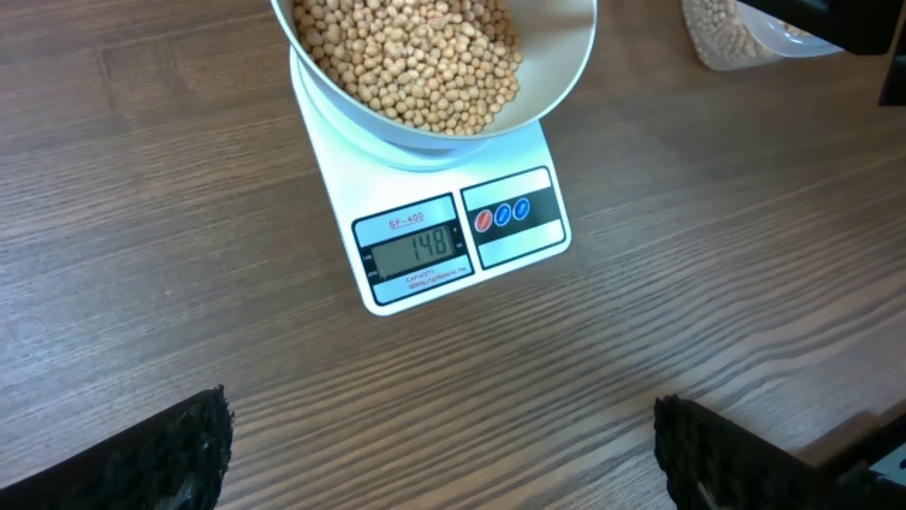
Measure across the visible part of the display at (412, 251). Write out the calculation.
Actual span ≈ 5.1 cm
Opposite edges: (375, 264), (450, 238)
Span in the image = sqrt((450 - 375)^2 + (264 - 238)^2) = 79 px
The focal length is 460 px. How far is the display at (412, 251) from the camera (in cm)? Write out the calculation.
Distance = focal length * actual span / span in the image = 460 * 5.1 / 79 = 29.7 cm
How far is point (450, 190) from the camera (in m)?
0.30
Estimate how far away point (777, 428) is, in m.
0.38
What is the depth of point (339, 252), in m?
0.29
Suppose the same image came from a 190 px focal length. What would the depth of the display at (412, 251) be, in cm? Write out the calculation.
Distance = focal length * actual span / span in the image = 190 * 5.1 / 79 = 12.3 cm
